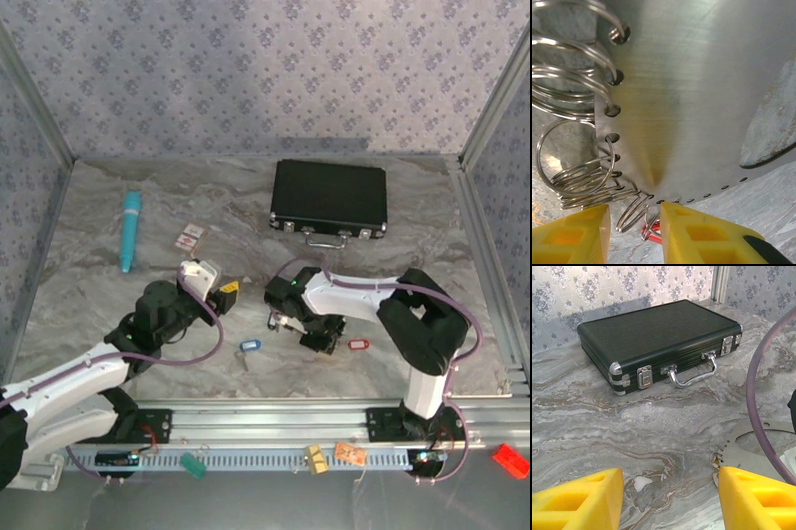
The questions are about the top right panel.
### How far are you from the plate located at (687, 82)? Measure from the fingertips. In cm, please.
6.2

